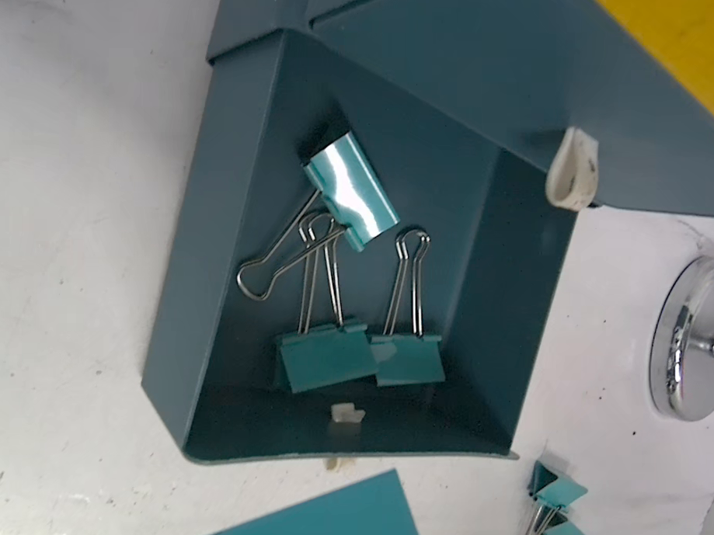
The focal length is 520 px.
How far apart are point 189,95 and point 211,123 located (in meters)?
0.022

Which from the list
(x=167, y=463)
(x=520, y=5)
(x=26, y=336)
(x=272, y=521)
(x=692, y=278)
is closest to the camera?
(x=272, y=521)

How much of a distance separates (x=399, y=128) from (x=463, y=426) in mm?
155

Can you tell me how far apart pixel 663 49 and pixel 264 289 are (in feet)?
0.573

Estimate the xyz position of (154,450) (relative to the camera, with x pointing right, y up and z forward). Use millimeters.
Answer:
(-93, -78, 225)

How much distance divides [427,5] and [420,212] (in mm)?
186

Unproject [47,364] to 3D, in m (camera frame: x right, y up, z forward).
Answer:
(-0.123, -0.036, 0.190)

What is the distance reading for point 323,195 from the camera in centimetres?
24.8

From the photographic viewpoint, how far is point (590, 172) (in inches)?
7.21

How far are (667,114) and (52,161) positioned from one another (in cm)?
19.4

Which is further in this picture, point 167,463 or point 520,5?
point 167,463

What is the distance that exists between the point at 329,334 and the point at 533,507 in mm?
272

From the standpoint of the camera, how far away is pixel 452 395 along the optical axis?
315 millimetres

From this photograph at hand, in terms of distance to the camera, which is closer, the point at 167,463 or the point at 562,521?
the point at 167,463

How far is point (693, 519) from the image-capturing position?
67.5 cm

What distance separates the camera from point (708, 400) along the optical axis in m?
0.565

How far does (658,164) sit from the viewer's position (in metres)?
0.193

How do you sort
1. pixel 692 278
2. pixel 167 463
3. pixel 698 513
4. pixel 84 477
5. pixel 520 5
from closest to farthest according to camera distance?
pixel 520 5 → pixel 84 477 → pixel 167 463 → pixel 692 278 → pixel 698 513

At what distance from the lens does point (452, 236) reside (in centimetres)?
32.2

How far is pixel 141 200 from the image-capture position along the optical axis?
0.204m

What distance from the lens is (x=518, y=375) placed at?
29.3 cm

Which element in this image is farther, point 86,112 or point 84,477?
point 84,477

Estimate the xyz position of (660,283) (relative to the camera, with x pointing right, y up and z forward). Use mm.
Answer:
(263, -14, 510)
